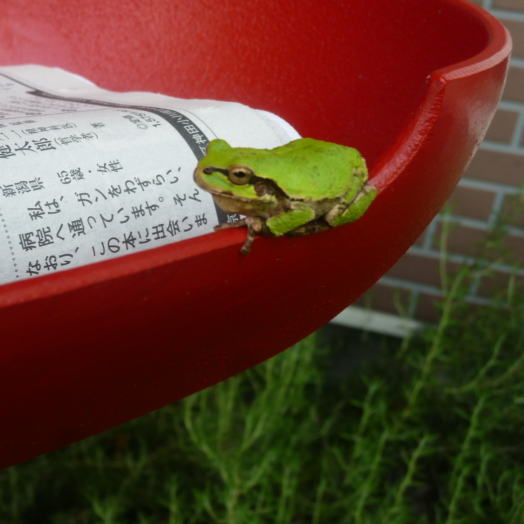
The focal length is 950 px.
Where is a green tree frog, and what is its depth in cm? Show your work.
Position in the image: (286, 185)
Edge pixels: (194, 181), (376, 190)
Size in pixels = sqrt((376 - 194)**2 + (190 - 181)**2) = 182 px
Real size ~ 3.2 cm
Distance from the camera = focal length * real size / size in pixels = 950 * 3.2 / 182 = 16.7 cm
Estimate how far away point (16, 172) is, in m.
0.186
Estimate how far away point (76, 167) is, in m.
0.190
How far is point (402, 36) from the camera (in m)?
0.228
